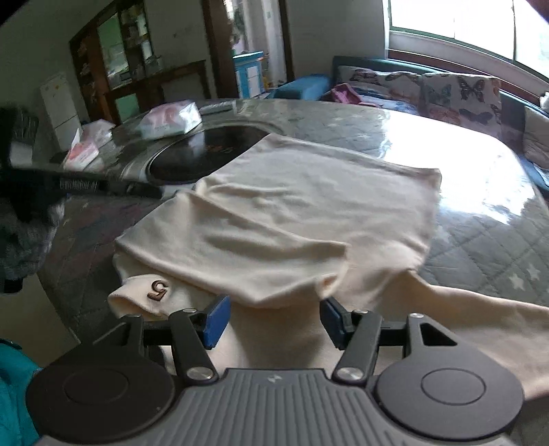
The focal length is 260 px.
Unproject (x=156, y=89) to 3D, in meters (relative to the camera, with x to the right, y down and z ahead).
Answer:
(-1.345, -1.688, 2.287)

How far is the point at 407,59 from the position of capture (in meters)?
1.53

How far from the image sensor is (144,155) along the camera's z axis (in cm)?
46.1

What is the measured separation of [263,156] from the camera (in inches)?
14.30

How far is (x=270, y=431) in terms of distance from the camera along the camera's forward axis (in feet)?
0.13

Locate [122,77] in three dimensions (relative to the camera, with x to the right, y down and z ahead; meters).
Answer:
(-2.788, -2.934, 3.302)

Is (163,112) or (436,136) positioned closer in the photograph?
(436,136)

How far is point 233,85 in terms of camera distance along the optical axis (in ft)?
7.55

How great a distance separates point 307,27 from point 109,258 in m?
2.17

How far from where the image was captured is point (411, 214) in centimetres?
23.8

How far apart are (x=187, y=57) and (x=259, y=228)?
9.030 feet

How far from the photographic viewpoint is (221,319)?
110 millimetres

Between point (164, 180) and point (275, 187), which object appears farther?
point (164, 180)

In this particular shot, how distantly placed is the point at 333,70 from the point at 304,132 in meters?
1.64

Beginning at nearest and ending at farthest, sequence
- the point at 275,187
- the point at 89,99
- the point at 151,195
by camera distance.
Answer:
the point at 151,195 < the point at 275,187 < the point at 89,99

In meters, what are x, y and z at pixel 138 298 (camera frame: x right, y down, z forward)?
(-0.107, 0.047, 0.174)

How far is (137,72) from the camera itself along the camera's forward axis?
6.355ft

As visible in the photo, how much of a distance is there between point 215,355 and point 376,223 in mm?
186

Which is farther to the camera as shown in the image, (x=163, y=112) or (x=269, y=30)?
(x=269, y=30)

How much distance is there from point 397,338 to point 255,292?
0.12 meters

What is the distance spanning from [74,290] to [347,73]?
6.348ft

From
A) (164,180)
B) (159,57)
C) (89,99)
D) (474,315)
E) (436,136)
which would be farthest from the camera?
(89,99)

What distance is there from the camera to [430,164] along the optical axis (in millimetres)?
327
